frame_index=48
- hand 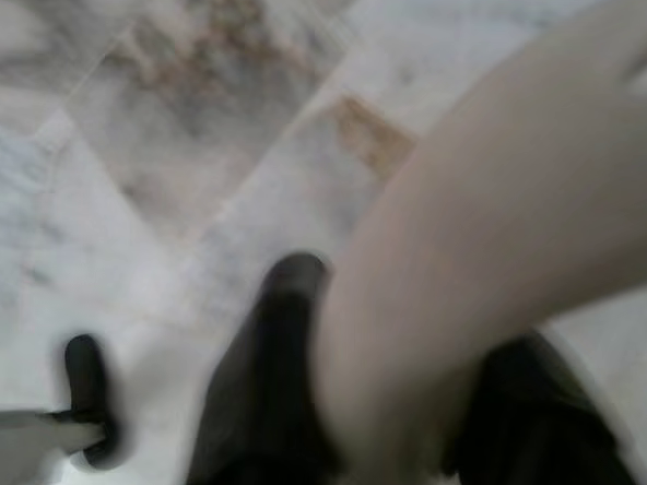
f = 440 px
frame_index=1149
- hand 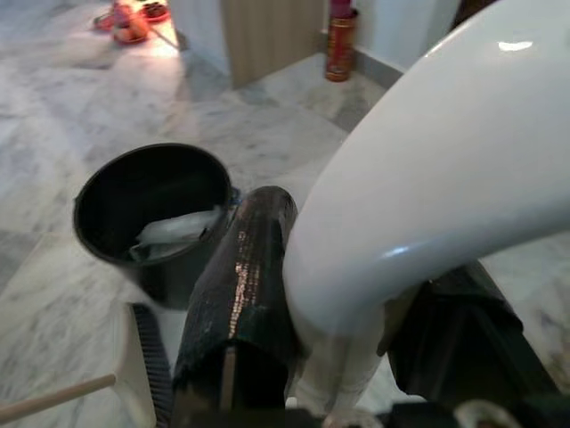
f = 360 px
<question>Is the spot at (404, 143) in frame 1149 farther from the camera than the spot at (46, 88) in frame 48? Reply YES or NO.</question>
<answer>NO</answer>
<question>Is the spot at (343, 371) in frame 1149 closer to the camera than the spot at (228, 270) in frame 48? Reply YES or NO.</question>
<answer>YES</answer>
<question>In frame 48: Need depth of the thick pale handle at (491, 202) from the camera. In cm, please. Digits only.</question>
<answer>6.5</answer>
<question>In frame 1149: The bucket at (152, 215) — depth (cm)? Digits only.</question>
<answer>85.9</answer>
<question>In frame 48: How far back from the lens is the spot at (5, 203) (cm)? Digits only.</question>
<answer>66.0</answer>
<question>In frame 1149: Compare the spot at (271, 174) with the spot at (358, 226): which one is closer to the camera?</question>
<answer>spot at (358, 226)</answer>
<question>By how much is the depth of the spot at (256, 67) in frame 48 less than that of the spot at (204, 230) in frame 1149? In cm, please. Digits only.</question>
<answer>14.7</answer>
